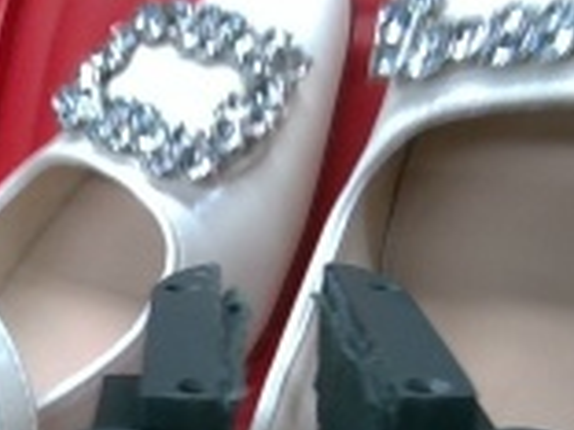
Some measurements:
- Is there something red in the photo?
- Yes, the background surface
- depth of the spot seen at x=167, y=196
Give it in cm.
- 15.9 centimeters.
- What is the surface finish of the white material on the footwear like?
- Smooth and satiny
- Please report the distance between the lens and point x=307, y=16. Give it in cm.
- 17.7 centimeters.
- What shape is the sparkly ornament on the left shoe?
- It is a roughly rectangular frame with an open center.
